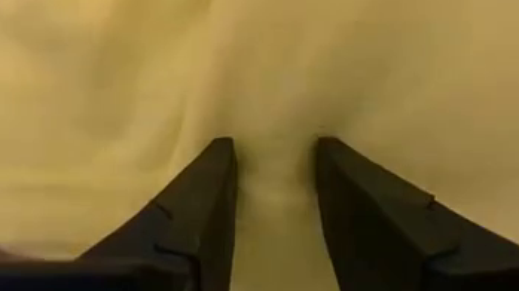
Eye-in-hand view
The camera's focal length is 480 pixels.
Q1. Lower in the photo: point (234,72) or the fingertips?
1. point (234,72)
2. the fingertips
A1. 2

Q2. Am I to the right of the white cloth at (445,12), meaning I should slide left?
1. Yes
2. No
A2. 2

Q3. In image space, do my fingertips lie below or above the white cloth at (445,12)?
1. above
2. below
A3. 2

